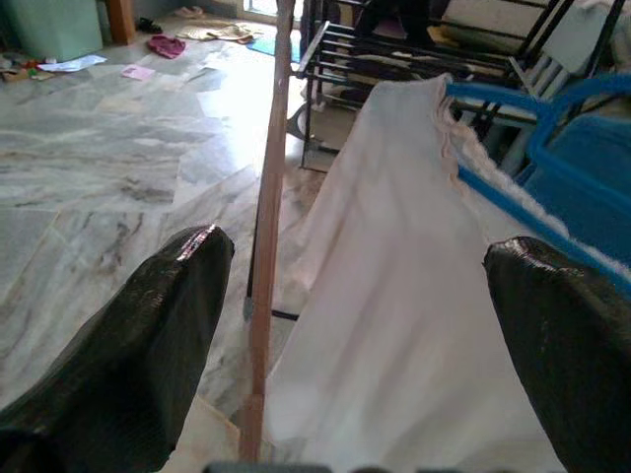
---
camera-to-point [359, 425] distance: 49.3 cm
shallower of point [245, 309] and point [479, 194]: Point [479, 194]
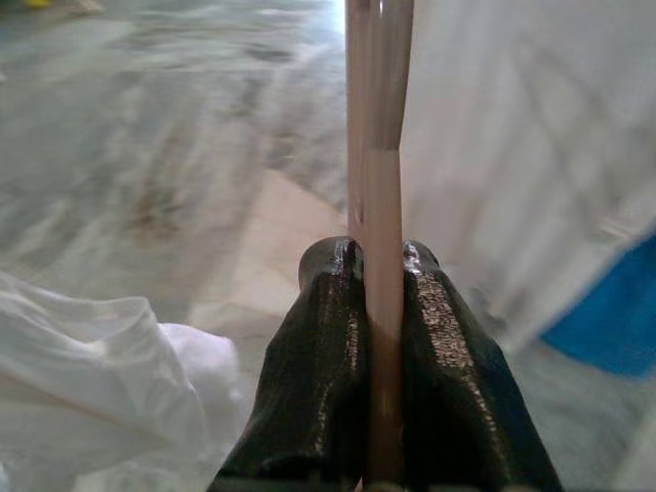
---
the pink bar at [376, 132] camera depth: 7.5 cm
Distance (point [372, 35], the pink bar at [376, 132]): 1.6 cm
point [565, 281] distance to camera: 53.1 cm
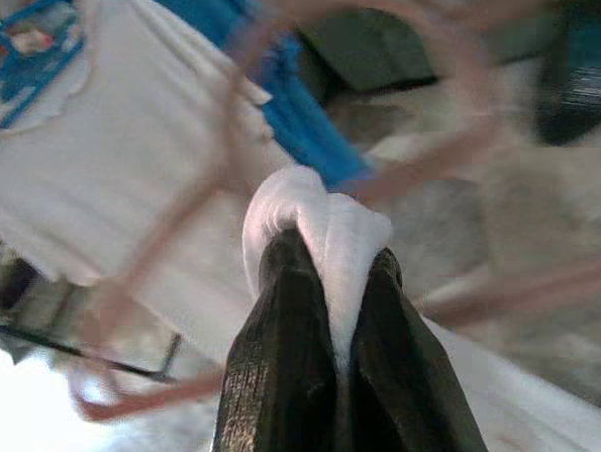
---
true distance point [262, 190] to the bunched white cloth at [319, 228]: 2.9 cm
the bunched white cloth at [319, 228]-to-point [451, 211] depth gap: 80.9 cm
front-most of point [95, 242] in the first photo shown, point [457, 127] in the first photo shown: Point [457, 127] in the first photo shown
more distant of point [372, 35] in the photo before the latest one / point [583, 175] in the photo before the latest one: Point [583, 175] in the photo before the latest one
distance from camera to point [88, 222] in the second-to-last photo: 99.0 cm
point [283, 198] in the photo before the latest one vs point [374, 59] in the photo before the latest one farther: Point [283, 198] in the photo before the latest one
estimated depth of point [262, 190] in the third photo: 10.2 cm
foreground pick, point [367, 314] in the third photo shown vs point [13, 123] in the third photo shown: Point [367, 314] in the third photo shown
